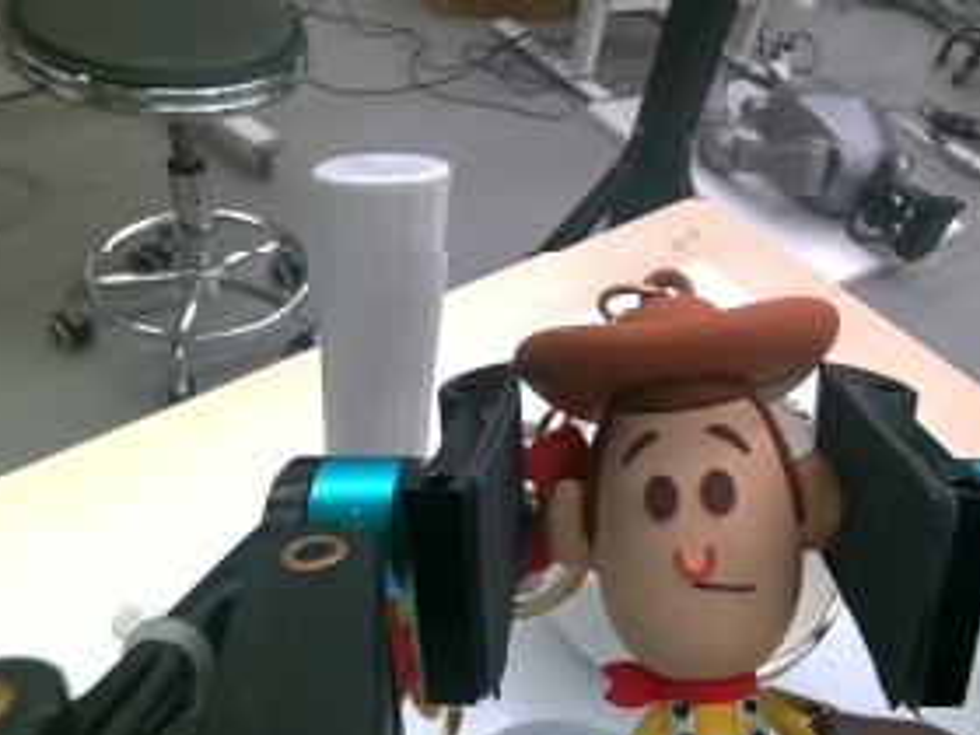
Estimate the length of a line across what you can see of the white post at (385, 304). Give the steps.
True size ≈ 2.0 cm
Endpoints: (320, 304), (442, 304)
Size in the image = 442 - 320 = 122 px
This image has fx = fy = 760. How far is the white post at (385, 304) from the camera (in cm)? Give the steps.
Depth = focal length · true size / size in the image = 760 · 2.0 / 122 = 12.5 cm
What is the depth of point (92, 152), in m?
1.476
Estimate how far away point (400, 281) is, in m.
0.119
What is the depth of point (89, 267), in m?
1.108
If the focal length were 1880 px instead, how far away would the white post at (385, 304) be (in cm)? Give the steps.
Depth = focal length · true size / size in the image = 1880 · 2.0 / 122 = 30.8 cm
